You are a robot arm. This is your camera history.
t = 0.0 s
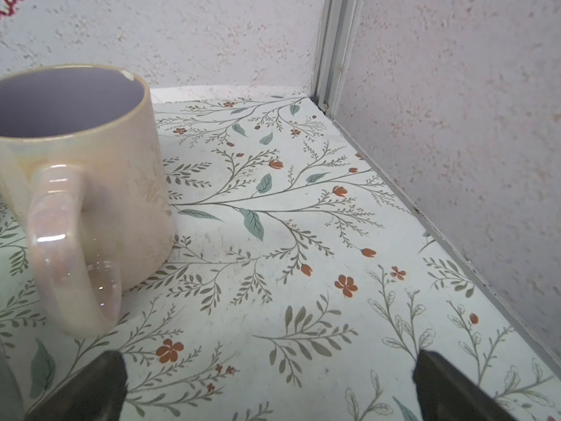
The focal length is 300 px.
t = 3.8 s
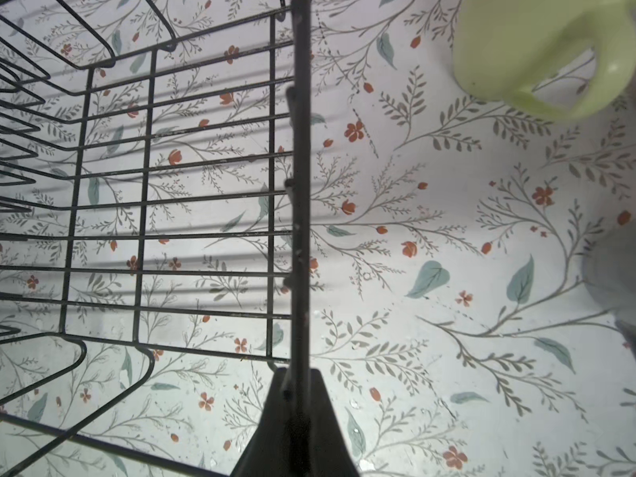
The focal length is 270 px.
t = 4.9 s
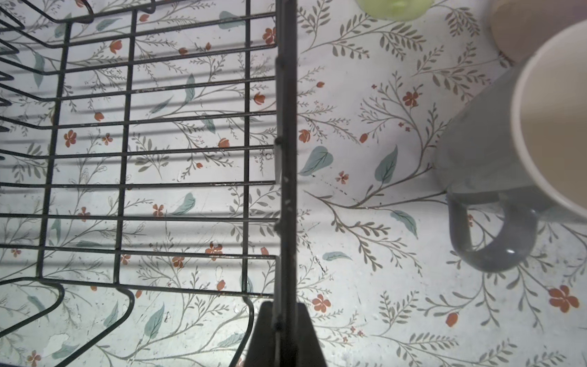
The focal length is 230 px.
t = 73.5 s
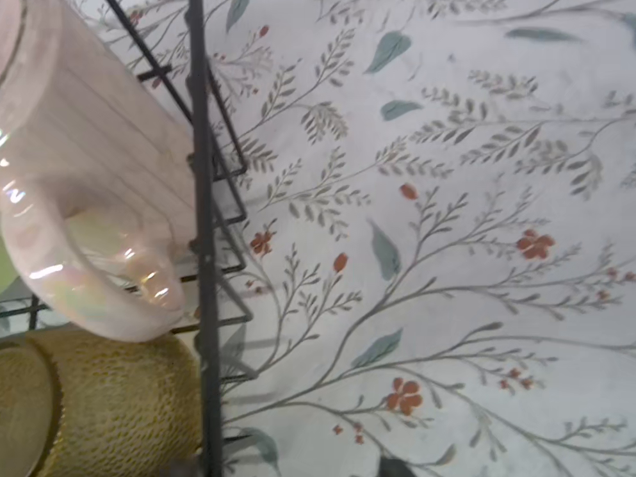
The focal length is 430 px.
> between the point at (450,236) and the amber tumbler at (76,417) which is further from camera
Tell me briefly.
The point at (450,236), by depth.
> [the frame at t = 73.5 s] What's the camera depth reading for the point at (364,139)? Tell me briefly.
That's 250mm.
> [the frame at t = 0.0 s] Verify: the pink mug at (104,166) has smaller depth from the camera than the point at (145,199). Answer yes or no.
yes
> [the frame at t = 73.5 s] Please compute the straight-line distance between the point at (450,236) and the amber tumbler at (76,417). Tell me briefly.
Straight line: 178mm.
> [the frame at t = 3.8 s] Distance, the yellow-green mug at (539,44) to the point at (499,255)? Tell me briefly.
About 121mm, straight-line.
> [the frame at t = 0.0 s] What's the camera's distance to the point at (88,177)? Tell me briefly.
It's about 140mm away.
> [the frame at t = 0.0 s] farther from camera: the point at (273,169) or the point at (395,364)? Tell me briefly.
The point at (273,169) is more distant.
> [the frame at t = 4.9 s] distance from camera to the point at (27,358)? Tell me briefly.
I'd say 222mm.
